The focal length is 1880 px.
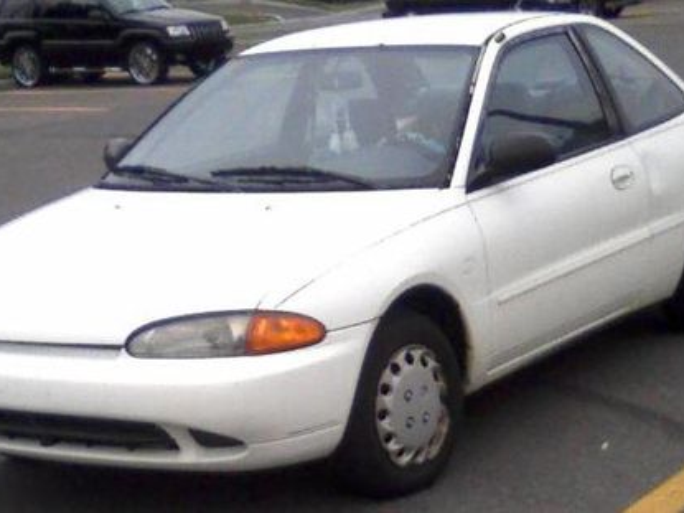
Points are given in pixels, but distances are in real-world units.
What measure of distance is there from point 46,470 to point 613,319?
7.52ft

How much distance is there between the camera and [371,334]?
5795 millimetres

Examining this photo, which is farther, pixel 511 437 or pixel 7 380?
pixel 511 437

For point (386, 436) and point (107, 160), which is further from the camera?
point (107, 160)

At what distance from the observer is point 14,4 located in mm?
30871

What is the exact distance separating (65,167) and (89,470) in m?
11.7

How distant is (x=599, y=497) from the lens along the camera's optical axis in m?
5.99

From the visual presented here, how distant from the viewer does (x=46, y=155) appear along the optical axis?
19353 millimetres

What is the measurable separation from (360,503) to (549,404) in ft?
4.70

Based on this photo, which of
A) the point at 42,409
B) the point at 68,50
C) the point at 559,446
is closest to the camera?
the point at 42,409

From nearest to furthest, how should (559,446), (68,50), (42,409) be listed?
(42,409)
(559,446)
(68,50)

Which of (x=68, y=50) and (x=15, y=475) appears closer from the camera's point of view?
(x=15, y=475)

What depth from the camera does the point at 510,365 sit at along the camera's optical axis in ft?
21.7

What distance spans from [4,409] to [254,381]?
0.81 m

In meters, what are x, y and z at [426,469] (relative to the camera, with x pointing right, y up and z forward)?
(0.27, -0.69, 6.06)

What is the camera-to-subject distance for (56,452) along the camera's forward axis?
570cm

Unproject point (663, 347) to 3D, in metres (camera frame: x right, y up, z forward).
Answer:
(1.37, -0.39, 8.05)

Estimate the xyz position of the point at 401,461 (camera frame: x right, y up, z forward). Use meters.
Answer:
(0.19, -0.65, 5.97)

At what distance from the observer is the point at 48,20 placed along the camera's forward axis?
3021 centimetres

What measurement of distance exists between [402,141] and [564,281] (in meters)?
0.79

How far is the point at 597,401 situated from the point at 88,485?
6.67ft

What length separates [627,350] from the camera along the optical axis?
802cm

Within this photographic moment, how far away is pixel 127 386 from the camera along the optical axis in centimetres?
545
